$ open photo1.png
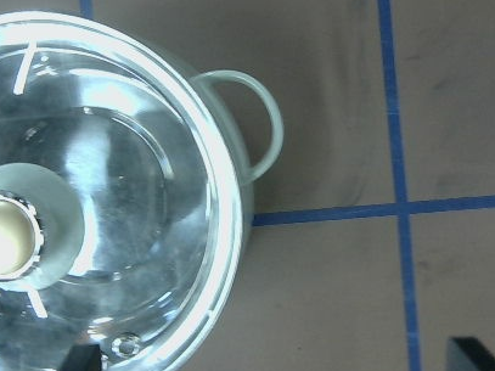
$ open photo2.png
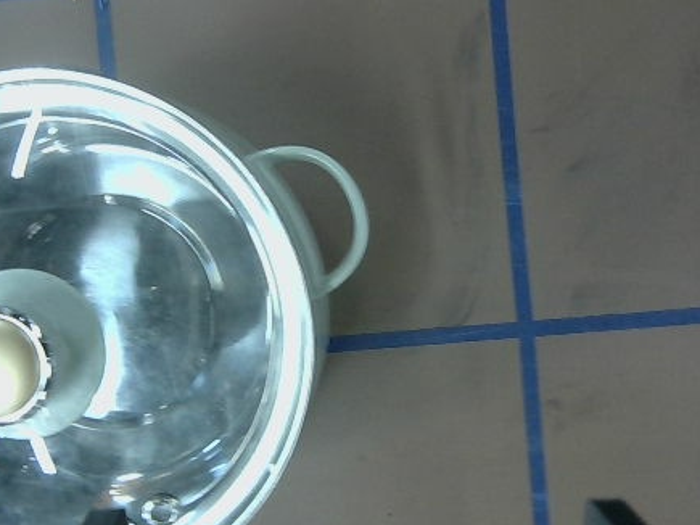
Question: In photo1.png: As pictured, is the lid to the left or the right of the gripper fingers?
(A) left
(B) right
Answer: A

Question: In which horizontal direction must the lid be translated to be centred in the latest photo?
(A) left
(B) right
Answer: B

